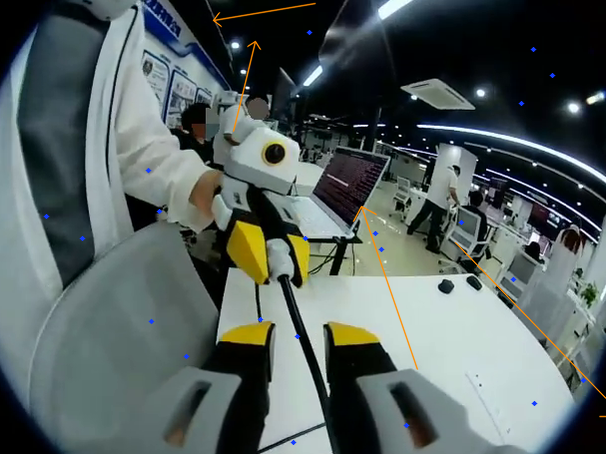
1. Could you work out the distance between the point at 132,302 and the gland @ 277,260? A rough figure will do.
~0.2 m
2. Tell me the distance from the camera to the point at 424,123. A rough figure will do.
~4.2 m
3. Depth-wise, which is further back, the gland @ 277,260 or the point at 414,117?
the point at 414,117
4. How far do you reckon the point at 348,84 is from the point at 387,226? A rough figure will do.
~3.7 m
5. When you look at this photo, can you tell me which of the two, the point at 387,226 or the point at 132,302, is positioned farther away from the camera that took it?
the point at 387,226
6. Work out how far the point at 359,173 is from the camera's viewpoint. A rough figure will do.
~0.6 m
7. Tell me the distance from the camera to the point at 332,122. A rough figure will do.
~4.7 m
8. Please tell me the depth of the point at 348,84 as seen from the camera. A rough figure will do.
~0.5 m
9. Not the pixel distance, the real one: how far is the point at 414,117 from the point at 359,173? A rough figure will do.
~5.2 m
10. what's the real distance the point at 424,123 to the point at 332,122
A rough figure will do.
~2.4 m
